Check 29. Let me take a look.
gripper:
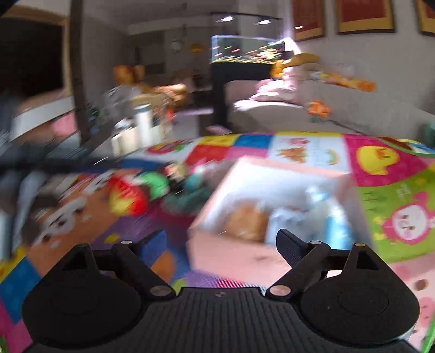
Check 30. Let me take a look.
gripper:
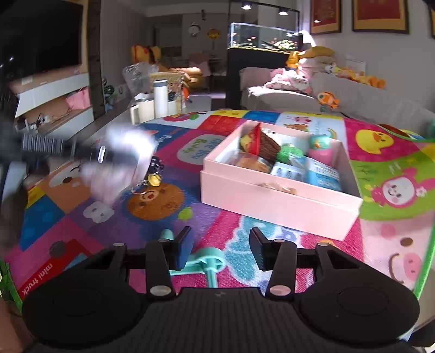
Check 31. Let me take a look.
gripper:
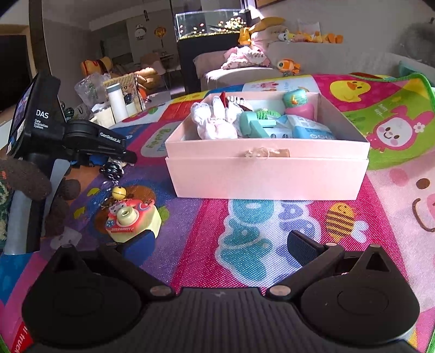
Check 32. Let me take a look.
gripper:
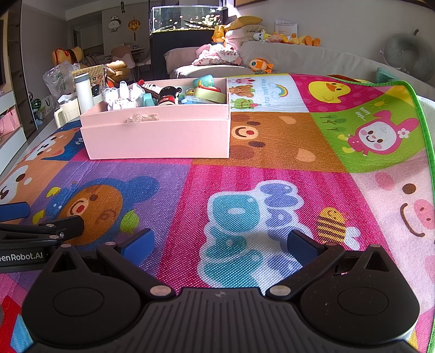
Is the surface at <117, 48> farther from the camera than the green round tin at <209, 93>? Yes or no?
yes

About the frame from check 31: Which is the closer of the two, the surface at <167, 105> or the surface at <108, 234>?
surface at <108, 234>

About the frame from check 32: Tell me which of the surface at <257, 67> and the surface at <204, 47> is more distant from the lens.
surface at <204, 47>

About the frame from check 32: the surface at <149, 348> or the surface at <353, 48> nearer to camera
surface at <149, 348>

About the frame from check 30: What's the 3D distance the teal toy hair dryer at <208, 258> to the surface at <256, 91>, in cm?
174.4

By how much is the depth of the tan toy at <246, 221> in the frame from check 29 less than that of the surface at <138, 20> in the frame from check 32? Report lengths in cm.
320.5

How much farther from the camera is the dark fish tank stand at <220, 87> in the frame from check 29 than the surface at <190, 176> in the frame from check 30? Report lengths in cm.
184.9

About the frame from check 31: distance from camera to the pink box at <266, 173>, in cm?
18.1

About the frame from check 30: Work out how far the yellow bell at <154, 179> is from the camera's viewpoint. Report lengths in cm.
29.5

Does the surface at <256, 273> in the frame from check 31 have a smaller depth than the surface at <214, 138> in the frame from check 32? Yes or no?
yes

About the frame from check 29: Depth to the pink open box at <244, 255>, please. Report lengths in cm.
17.5

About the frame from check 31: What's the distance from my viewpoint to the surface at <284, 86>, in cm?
44.6

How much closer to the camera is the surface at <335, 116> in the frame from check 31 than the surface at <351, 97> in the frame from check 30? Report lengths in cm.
91.7

